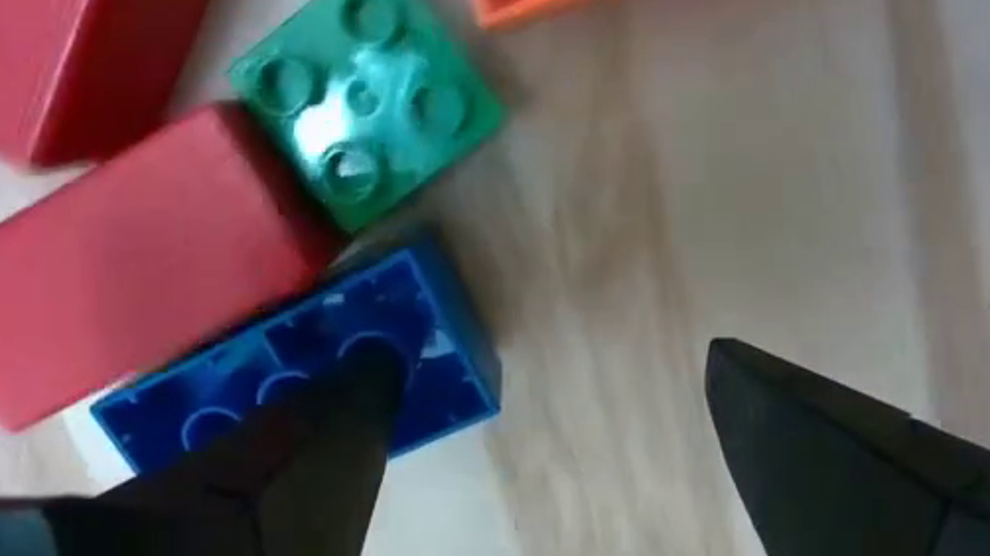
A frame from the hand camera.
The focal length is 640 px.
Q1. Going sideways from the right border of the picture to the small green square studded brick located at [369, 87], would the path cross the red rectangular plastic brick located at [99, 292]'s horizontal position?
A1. no

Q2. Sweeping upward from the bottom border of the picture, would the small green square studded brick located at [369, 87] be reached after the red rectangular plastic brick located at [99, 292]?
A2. yes

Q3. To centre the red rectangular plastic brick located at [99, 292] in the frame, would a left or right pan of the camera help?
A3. left

